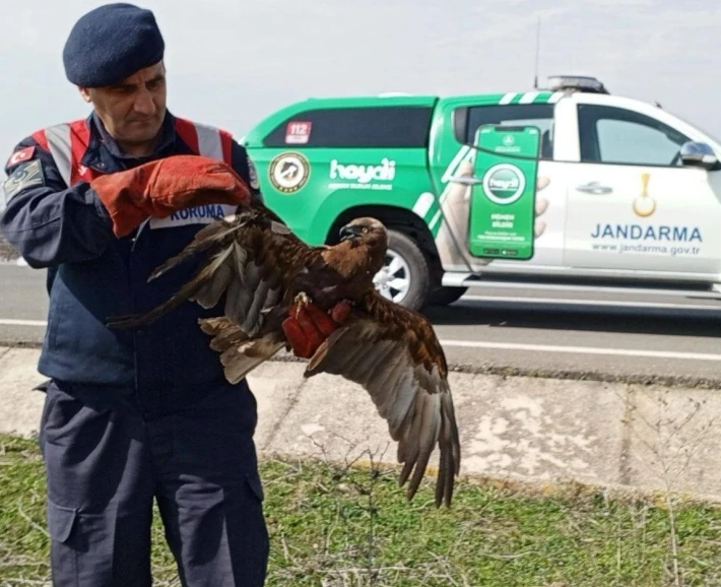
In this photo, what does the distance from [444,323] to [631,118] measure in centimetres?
239

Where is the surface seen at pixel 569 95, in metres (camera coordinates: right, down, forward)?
(1.81, -1.71, 8.19)

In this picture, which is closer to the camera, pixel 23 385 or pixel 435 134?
pixel 23 385

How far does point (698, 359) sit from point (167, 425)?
510 cm

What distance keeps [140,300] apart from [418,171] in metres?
5.97

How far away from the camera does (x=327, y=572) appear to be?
390cm

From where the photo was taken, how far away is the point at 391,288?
8392 mm

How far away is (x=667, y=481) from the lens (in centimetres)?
405

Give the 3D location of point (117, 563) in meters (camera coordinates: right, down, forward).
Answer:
(-0.67, 0.74, 2.60)

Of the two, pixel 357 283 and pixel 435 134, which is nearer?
pixel 357 283

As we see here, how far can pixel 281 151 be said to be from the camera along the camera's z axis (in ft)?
28.6

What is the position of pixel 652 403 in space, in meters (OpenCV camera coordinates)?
(1.68, 0.63, 5.44)

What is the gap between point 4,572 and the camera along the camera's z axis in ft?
13.1

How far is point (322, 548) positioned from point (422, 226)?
470 centimetres

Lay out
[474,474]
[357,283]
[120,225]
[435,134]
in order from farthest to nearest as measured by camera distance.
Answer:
[435,134]
[474,474]
[357,283]
[120,225]

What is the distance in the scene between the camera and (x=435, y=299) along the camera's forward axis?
919 cm

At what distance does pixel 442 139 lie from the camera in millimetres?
8275

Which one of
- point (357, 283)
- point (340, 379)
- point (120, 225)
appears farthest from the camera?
point (340, 379)

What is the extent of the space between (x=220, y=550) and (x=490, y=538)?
1.92 m

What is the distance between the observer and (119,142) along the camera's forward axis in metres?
2.55

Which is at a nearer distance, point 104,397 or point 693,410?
point 104,397

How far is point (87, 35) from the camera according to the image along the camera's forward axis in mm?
2427

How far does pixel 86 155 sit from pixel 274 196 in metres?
6.20
